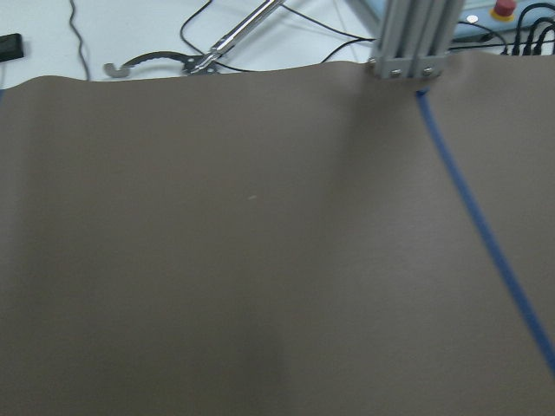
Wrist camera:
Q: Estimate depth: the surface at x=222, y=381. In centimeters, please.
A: 24.5 centimeters
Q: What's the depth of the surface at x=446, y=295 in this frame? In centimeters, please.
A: 27.6 centimeters
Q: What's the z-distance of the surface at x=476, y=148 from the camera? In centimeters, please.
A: 34.8 centimeters
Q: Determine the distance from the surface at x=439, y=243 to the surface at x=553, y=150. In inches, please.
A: 6.0 inches
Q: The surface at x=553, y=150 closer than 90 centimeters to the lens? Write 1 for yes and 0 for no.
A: 1
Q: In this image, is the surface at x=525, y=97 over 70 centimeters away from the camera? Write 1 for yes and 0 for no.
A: 0
